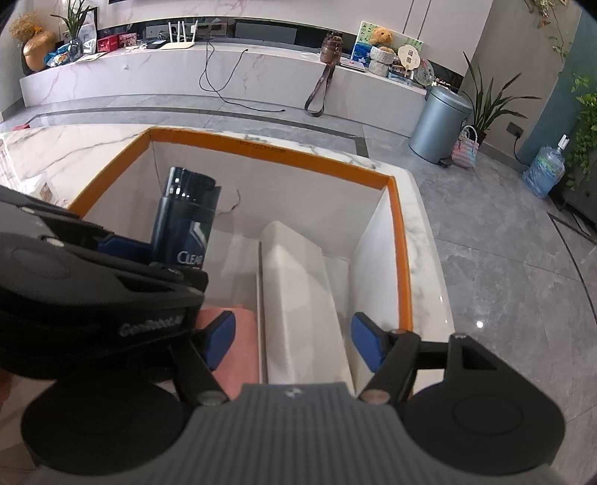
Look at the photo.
Measured in 3D, the distance from the box at (x=261, y=147) to the white rectangular block at (x=299, y=291) is 11cm.
Of the box at (x=261, y=147) and the surface at (x=494, y=276), the more remote from the camera is the surface at (x=494, y=276).
The picture puts the white rectangular block at (x=299, y=291) at a depth of 20cm.
The depth at the surface at (x=447, y=56) is 125cm.
The surface at (x=464, y=161) and the surface at (x=246, y=74) sit about 138cm from each other.
